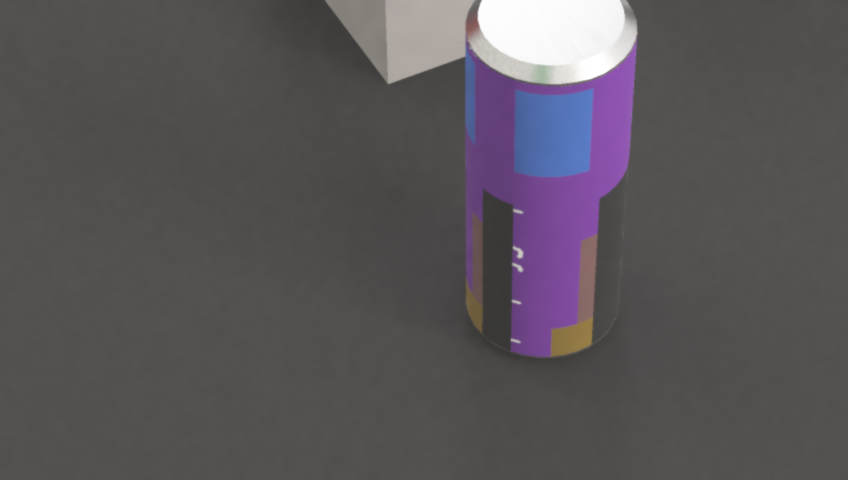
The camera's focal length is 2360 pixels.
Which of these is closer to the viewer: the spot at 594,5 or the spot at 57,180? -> spot at 594,5
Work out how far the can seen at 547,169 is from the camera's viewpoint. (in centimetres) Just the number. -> 73.6
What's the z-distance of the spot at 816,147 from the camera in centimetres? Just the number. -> 87.6
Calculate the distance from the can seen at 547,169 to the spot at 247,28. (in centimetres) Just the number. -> 22.8
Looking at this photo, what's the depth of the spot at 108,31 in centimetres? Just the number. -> 92.7
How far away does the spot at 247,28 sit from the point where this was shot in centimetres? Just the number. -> 92.7
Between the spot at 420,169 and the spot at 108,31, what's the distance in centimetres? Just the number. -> 14.6
